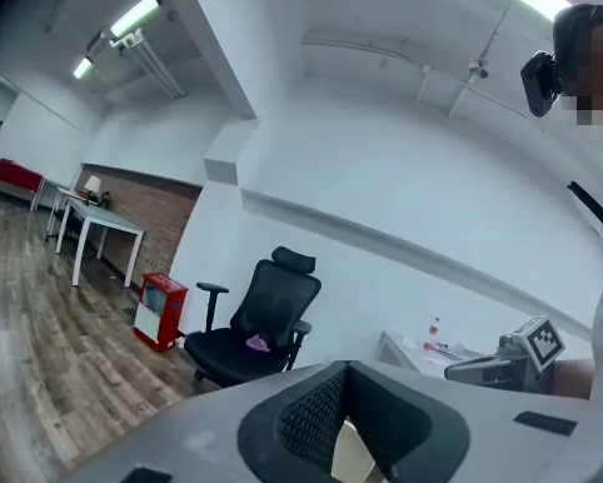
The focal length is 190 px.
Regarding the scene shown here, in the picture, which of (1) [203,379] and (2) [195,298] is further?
(2) [195,298]

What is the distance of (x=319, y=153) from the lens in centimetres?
168.2

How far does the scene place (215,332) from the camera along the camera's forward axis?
1.082m

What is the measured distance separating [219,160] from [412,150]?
1.745 m

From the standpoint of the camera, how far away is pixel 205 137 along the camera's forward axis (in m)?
2.146

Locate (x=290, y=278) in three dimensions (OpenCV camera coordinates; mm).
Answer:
(-85, 278, 1429)

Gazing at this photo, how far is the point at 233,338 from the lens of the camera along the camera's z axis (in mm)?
1108

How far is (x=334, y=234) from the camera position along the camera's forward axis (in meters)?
1.624

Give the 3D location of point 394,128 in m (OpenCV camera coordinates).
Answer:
(0.848, -1.147, 1.596)

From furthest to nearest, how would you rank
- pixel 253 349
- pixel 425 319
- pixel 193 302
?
pixel 193 302, pixel 425 319, pixel 253 349

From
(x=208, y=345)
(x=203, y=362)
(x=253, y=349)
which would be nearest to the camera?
(x=203, y=362)

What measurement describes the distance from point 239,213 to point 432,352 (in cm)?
201.0

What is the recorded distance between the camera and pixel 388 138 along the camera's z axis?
158.2cm

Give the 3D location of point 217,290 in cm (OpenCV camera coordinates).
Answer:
(-50.9, 27.9, 108.9)

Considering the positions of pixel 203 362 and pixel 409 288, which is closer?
pixel 203 362

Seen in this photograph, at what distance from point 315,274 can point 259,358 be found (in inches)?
32.16

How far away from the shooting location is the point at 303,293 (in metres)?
1.352

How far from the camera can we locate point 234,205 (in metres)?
1.788

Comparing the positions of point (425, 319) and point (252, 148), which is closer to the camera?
point (425, 319)

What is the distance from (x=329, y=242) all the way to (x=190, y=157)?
6.333 feet

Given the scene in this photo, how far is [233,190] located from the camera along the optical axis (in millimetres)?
1766

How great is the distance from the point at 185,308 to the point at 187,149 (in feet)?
6.034

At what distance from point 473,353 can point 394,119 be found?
2293mm
